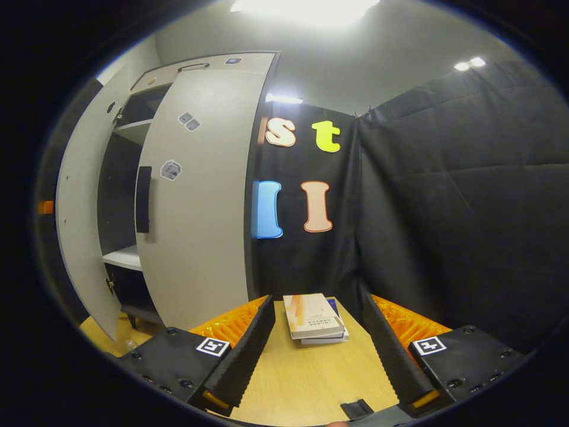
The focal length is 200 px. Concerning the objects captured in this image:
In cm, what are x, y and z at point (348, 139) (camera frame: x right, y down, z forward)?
(42.7, -59.6, 118.8)

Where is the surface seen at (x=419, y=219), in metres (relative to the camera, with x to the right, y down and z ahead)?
(0.592, 0.026, 0.682)

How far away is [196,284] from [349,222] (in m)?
0.952

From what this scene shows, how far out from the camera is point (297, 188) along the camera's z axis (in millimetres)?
1032

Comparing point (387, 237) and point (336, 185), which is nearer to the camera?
point (387, 237)

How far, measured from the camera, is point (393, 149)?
86.0cm

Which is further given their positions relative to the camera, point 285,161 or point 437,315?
point 285,161

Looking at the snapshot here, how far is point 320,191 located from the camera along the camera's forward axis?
1.066 metres

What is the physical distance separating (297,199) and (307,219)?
0.445ft

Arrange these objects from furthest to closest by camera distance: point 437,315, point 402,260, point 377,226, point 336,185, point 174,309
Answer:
1. point 336,185
2. point 377,226
3. point 402,260
4. point 437,315
5. point 174,309

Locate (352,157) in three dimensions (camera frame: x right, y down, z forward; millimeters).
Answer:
(441, -431, 1160)

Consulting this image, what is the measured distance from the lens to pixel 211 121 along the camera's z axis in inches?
14.24

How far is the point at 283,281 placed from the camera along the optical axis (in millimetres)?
965

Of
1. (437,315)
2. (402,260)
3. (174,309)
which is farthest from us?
(402,260)

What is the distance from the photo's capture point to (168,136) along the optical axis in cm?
34.2

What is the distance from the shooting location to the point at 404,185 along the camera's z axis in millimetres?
779

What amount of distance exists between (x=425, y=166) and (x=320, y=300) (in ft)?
2.671

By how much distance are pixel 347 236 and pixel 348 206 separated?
0.692ft

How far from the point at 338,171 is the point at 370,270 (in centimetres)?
69.8

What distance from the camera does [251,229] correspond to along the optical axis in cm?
41.0

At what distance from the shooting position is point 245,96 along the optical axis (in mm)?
376

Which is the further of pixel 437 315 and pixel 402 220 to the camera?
pixel 402 220

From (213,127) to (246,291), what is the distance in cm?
42.0
